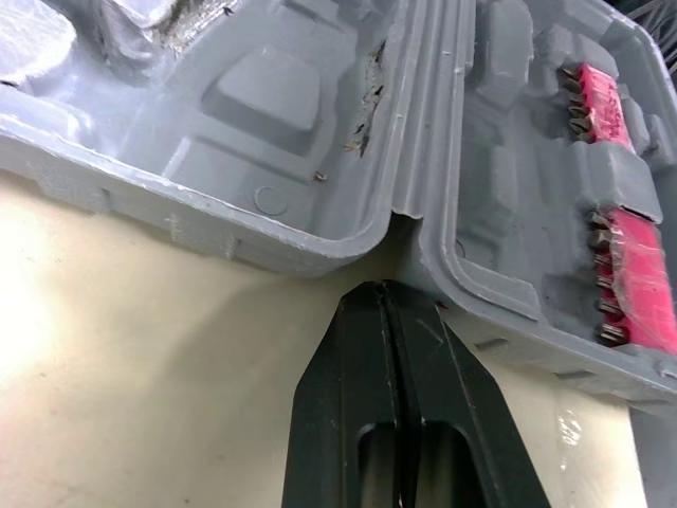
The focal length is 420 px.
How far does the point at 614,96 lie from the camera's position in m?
0.16

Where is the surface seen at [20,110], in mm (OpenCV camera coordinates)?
(-53, -24, 68)

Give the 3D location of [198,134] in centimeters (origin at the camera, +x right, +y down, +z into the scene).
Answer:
(-3.4, -2.9, 9.9)

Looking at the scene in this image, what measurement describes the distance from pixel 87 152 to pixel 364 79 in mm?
81

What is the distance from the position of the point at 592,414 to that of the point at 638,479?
19 millimetres

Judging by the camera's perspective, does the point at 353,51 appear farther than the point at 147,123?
Yes

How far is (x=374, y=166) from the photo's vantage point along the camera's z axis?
9.6 cm

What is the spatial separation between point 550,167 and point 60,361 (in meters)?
0.14

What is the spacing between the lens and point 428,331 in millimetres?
71

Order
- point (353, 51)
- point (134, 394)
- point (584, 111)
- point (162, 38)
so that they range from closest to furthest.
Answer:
point (134, 394)
point (162, 38)
point (353, 51)
point (584, 111)

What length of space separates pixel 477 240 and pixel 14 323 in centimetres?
10.4

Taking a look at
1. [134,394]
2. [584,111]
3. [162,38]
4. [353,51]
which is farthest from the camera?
[584,111]

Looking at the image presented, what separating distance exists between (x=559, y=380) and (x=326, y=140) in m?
0.09

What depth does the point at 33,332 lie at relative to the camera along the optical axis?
0.238ft

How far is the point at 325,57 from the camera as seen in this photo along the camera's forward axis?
122 millimetres

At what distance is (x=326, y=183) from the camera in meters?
0.10

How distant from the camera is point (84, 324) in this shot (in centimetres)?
7.6

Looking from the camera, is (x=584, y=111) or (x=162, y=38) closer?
(x=162, y=38)

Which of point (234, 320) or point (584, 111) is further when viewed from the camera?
point (584, 111)

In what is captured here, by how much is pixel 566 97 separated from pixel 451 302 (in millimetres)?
126

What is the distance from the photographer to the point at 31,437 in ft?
0.22

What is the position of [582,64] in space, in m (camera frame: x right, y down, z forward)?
(0.099, -0.079, 0.170)

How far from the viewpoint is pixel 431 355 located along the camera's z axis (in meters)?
0.07
